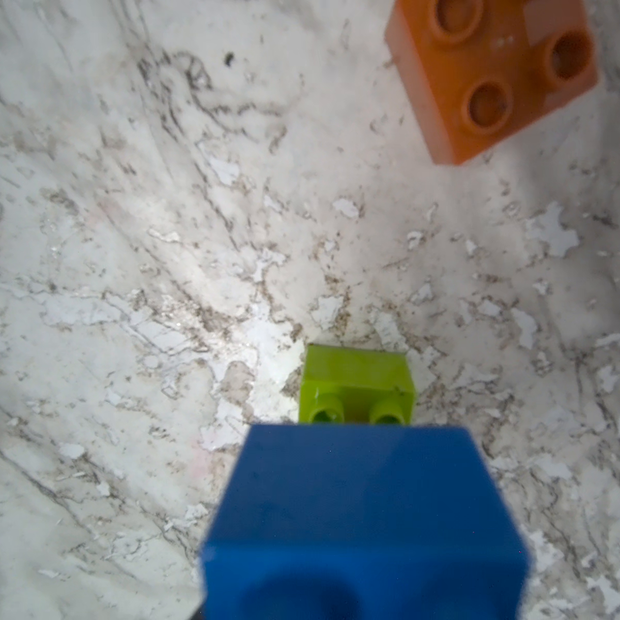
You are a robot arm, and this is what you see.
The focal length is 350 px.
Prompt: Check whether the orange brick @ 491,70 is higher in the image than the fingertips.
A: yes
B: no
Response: A: yes

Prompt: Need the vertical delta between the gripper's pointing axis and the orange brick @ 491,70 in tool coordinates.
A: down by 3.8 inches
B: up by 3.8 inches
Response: B: up by 3.8 inches

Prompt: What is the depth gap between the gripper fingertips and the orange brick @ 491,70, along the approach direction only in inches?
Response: 0.7 inches.

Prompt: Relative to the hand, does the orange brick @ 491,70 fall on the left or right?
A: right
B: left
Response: A: right

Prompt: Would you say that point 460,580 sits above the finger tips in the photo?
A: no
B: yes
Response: A: no

